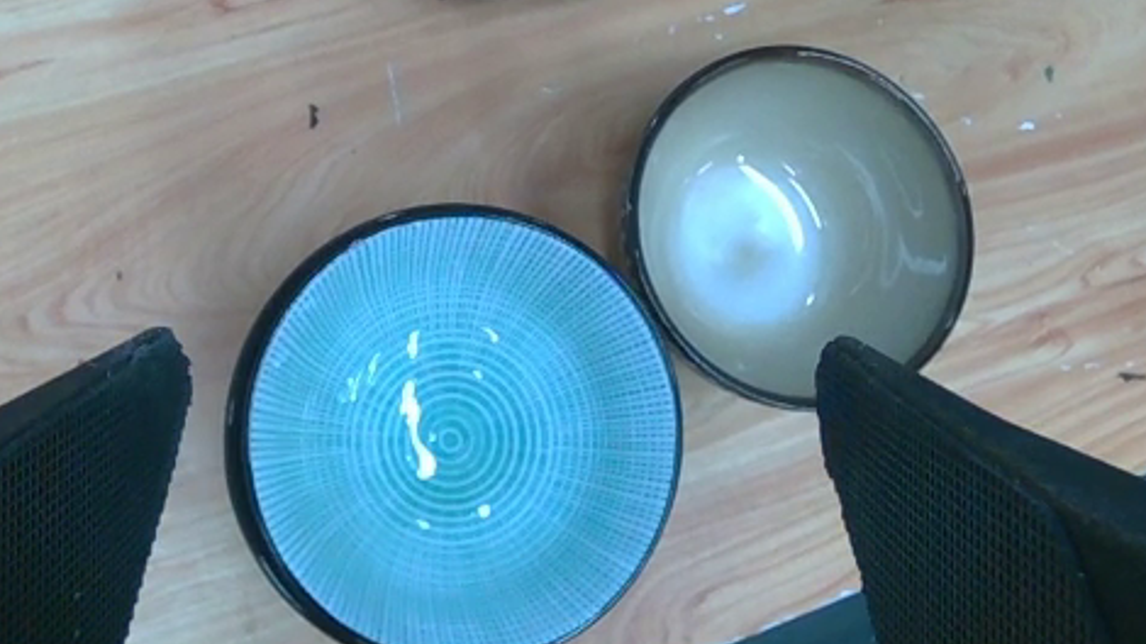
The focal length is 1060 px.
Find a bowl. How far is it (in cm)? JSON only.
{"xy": [452, 401], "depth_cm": 29.2}
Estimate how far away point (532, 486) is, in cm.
29.0
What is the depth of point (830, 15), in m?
0.401
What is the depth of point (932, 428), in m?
0.110
